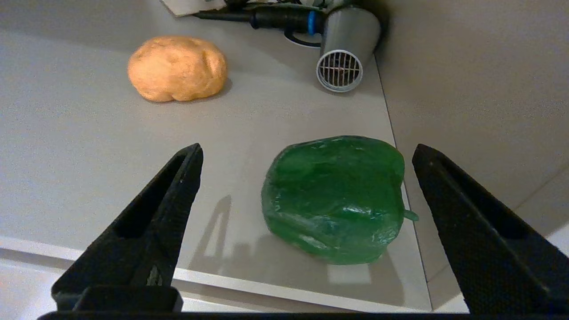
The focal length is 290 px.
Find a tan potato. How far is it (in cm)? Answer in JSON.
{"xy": [176, 65], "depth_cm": 29.4}
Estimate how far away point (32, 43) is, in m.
0.363
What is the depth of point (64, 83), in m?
0.325
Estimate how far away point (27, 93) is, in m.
0.313
